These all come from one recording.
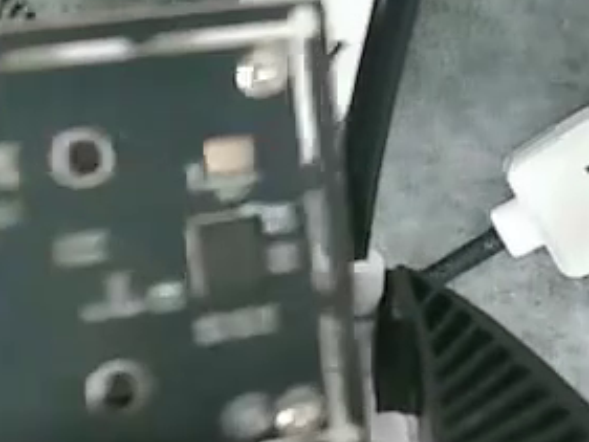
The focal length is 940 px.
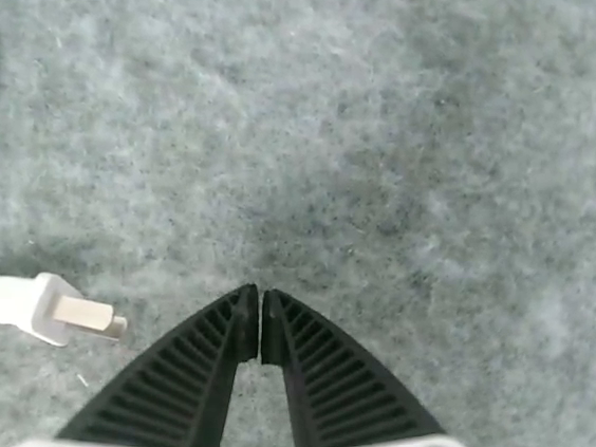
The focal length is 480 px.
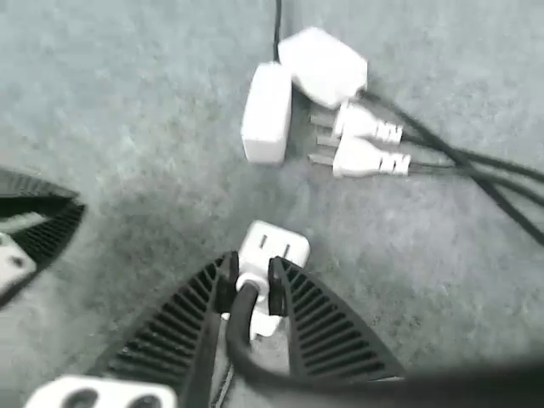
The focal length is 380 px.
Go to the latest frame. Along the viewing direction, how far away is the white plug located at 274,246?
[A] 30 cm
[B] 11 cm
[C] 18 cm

C

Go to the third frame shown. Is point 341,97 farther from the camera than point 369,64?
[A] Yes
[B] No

B

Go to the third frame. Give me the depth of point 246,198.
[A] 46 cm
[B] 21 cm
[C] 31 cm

B

